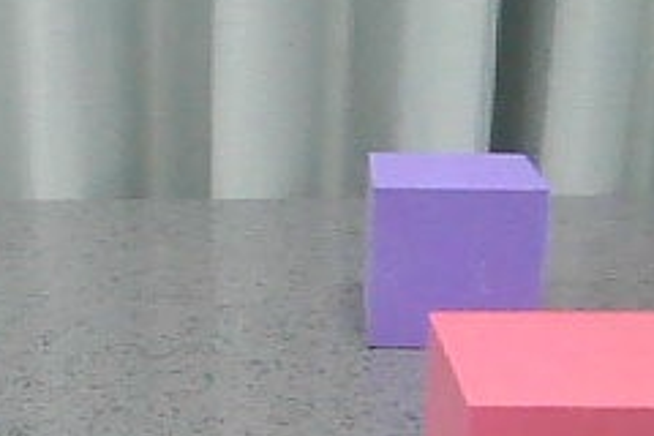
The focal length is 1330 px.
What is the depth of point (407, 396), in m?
0.44
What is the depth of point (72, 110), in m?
0.69
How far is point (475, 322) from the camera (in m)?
0.32
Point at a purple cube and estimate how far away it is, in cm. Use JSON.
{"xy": [456, 219], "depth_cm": 46.6}
